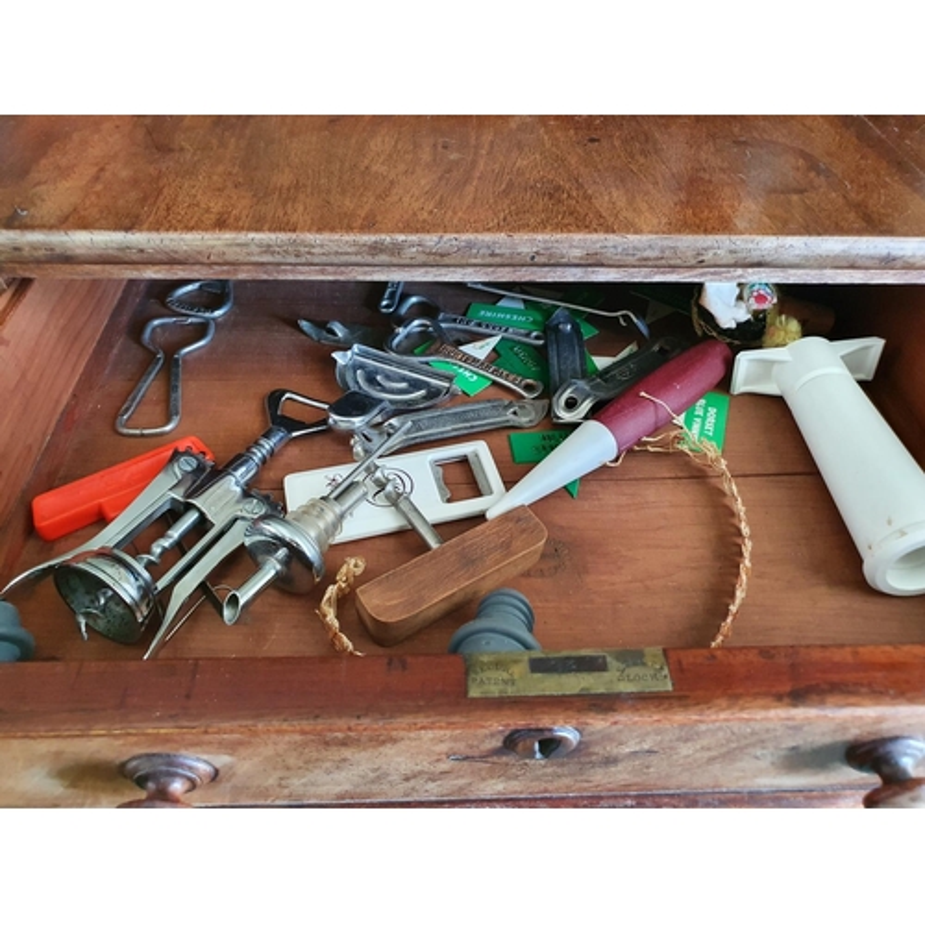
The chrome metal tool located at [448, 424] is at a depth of 88.5 centimeters.
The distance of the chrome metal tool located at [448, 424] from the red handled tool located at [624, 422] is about 10.2 centimeters.
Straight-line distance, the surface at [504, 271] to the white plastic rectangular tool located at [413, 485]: 13.2 centimeters.
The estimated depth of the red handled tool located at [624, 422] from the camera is 86.1 centimeters.
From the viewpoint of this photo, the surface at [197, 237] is 79.7 centimeters away.
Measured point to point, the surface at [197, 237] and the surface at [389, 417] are 16.2 centimeters apart.
